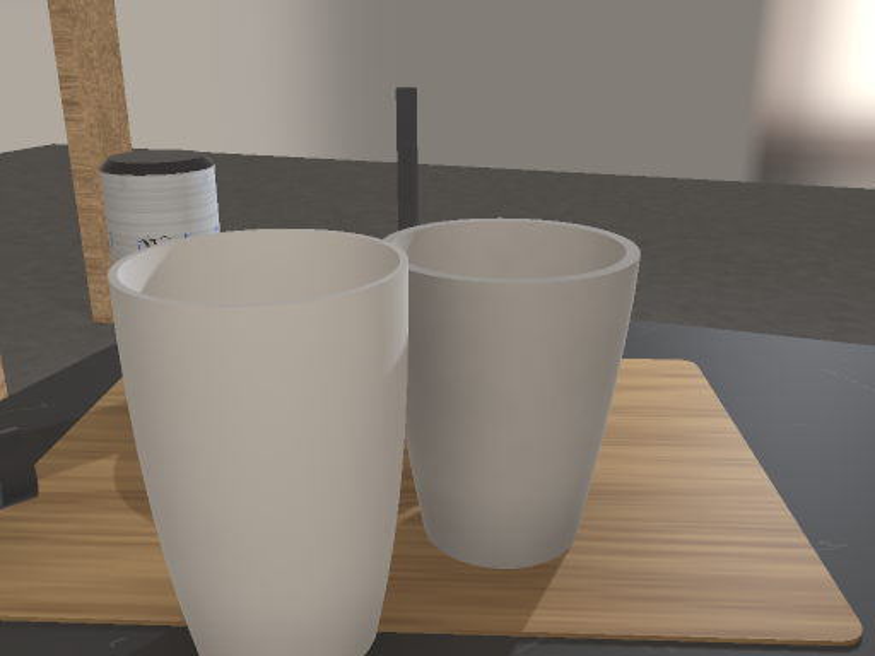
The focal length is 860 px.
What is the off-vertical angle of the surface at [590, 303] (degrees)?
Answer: 4
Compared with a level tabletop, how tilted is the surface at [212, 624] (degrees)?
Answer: 81
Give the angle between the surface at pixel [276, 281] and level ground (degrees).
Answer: 89
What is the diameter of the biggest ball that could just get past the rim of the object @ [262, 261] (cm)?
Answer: 8.0
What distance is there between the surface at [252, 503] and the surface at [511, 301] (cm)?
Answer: 10.1
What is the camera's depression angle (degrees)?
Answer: 20
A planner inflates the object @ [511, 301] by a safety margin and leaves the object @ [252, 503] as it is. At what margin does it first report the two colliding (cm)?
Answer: 1.0
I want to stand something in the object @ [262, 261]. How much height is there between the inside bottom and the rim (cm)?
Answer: 12.6
